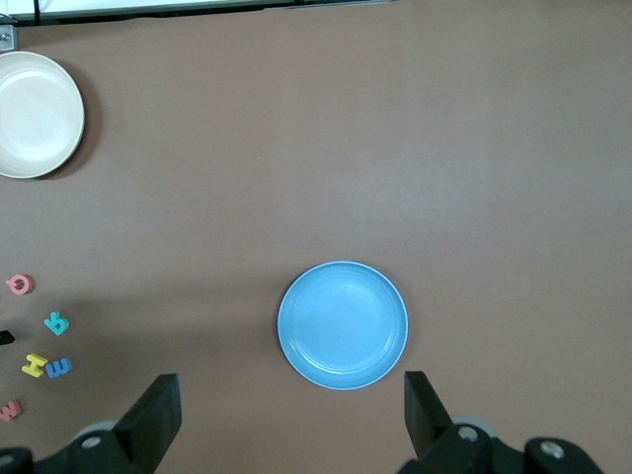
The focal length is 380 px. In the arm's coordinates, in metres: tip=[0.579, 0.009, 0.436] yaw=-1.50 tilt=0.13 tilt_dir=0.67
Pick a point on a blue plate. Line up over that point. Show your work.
Blue plate: at (343, 320)
Going straight down, the gripper lands at: (328, 274)
Gap right in the picture ≈ 0.022 m
Gap up in the picture ≈ -0.074 m
Picture right, in the arm's axes = (cos(yaw), sin(yaw)) = (cos(-1.50), sin(-1.50)) = (0.071, -0.997)
Picture up, in the arm's axes = (-sin(yaw), cos(yaw)) = (0.997, 0.071)
Move = gap right · picture right + gap up · picture up = 0.022 · (0.071, -0.997) + (-0.074) · (0.997, 0.071) = (-0.072, -0.027) m
Goal = tip + move = (0.579, 0.009) + (-0.072, -0.027) = (0.507, -0.018) m
Length of the move = √((-0.072)² + (-0.027)²) = 0.077 m
Lined up already (within 0.02 m)? 0.077 ≥ 0.02, so no
